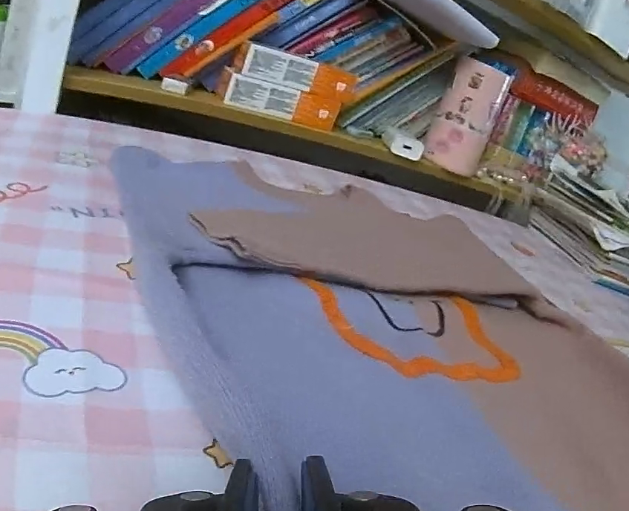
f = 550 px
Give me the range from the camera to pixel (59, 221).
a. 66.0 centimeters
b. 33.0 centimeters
b.
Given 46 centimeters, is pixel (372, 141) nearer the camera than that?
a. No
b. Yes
a.
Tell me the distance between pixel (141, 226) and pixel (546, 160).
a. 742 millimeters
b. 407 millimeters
a.
